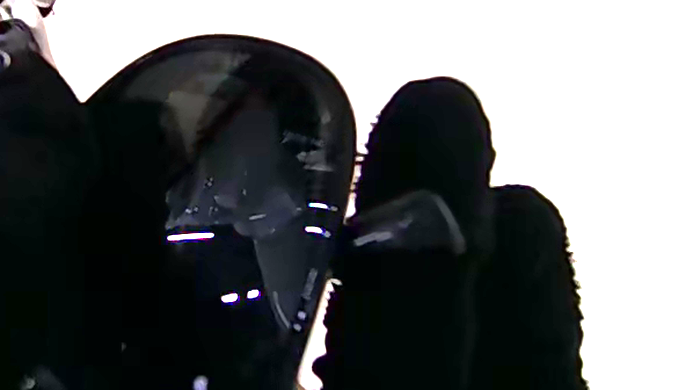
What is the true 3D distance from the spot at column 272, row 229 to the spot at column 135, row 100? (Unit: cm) 3.3
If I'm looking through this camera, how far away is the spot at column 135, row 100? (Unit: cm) 10.4
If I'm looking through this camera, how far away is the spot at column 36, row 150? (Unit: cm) 7.6
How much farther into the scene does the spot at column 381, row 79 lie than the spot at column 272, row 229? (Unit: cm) 18.3
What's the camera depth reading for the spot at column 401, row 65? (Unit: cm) 27.3
